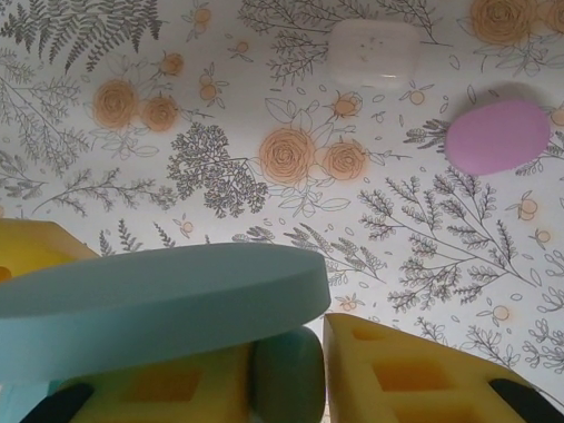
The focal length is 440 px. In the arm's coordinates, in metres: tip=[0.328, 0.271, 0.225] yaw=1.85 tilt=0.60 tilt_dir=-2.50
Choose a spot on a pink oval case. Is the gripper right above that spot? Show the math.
Pink oval case: at (498, 136)
Spot straight below the gripper: (287, 334)
Offset right in the picture ≈ 0.088 m
Offset up in the picture ≈ 0.072 m
Picture right, in the arm's axes = (cos(yaw), sin(yaw)) = (cos(1.85), sin(1.85)) = (-0.276, 0.961)
Picture up, in the arm's axes = (-sin(yaw), cos(yaw)) = (-0.961, -0.276)
Move = offset right * picture right + offset up * picture up = 0.088 * (-0.276, 0.961) + 0.072 * (-0.961, -0.276) = (-0.093, 0.065) m
Goal = tip + move = (0.328, 0.271) + (-0.093, 0.065) = (0.235, 0.336) m
Distance to move = sqrt((-0.093)^2 + 0.065^2) = 0.113 m
Lined up (within 0.02 m)? 0.113 >= 0.02, so no
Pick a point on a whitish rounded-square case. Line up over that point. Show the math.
Whitish rounded-square case: at (374, 52)
Spot straight below the gripper: (287, 334)
Offset right in the picture ≈ 0.018 m
Offset up in the picture ≈ 0.132 m
Picture right, in the arm's axes = (cos(yaw), sin(yaw)) = (cos(1.85), sin(1.85)) = (-0.276, 0.961)
Picture up, in the arm's axes = (-sin(yaw), cos(yaw)) = (-0.961, -0.276)
Move = offset right * picture right + offset up * picture up = 0.018 * (-0.276, 0.961) + 0.132 * (-0.961, -0.276) = (-0.132, -0.019) m
Goal = tip + move = (0.328, 0.271) + (-0.132, -0.019) = (0.196, 0.252) m
Distance to move = sqrt((-0.132)^2 + (-0.019)^2) = 0.133 m
Lined up before the move (within 0.02 m)? 0.133 >= 0.02, so no
